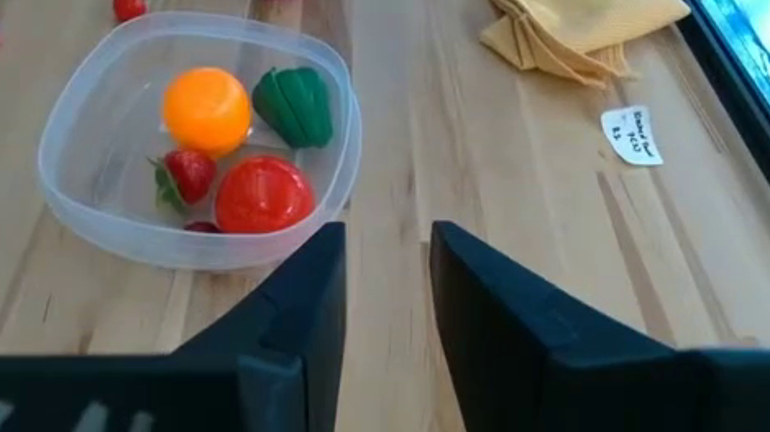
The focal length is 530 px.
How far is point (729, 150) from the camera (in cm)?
41.5
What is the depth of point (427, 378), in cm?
27.9
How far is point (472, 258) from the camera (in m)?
0.085
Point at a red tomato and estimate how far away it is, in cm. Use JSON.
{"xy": [265, 191], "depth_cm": 28.7}
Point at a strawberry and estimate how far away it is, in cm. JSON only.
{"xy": [186, 173], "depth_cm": 30.3}
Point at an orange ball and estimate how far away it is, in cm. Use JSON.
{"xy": [206, 107], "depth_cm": 30.6}
